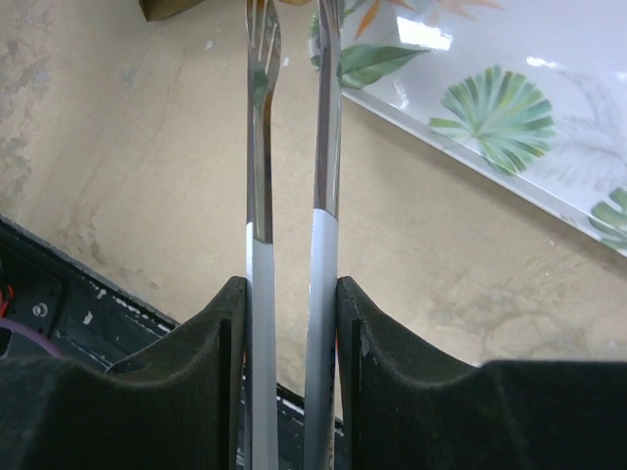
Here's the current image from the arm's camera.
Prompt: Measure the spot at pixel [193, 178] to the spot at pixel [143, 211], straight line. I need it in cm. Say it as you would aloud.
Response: six centimetres

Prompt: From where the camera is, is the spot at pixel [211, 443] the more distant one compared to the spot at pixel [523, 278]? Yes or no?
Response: no

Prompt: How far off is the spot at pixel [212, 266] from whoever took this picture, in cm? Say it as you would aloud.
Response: thirty-five centimetres

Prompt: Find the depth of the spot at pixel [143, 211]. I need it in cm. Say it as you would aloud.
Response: thirty-seven centimetres

